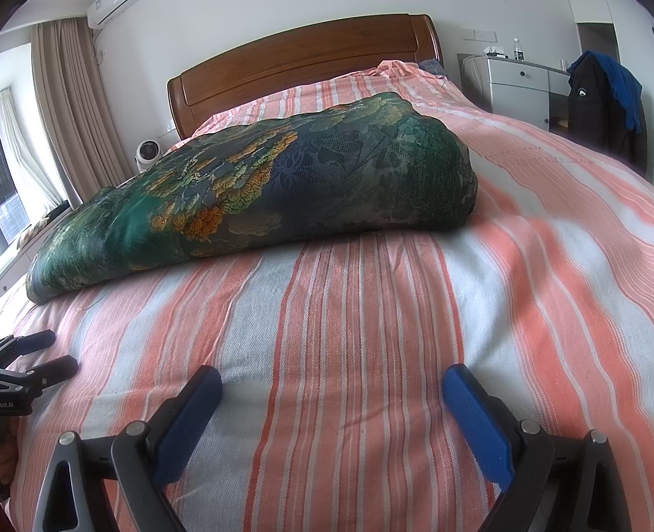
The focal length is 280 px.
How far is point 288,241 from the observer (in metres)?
0.183

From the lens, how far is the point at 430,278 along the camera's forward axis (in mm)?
137

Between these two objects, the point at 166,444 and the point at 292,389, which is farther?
the point at 292,389

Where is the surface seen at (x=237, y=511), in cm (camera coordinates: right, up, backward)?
(-3.3, -8.7, -6.8)

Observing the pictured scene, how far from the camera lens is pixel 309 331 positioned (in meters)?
0.125

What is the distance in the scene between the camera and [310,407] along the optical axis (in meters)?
0.099

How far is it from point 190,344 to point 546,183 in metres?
0.308

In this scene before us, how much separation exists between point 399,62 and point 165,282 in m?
1.711

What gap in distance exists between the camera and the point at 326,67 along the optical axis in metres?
1.409

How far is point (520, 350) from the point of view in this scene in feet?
0.316

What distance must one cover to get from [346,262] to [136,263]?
0.165 m

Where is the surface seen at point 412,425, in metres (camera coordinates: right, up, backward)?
(0.031, -0.057, -0.087)

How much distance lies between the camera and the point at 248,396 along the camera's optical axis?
0.105 m

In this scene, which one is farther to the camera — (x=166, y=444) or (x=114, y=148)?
(x=114, y=148)

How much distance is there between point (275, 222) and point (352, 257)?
0.052m

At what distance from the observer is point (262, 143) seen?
17.6 cm

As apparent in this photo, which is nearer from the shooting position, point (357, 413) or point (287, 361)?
point (357, 413)
